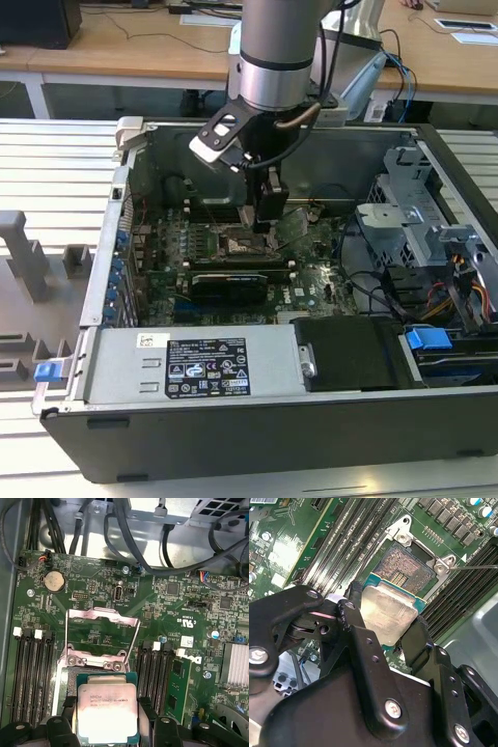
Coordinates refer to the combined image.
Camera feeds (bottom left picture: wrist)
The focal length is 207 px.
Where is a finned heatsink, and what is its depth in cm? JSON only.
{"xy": [243, 664], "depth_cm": 20.8}
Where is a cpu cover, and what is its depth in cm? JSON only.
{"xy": [102, 614], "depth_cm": 16.7}
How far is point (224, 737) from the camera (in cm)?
9.6
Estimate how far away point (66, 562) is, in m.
0.214
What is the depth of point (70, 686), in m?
0.213
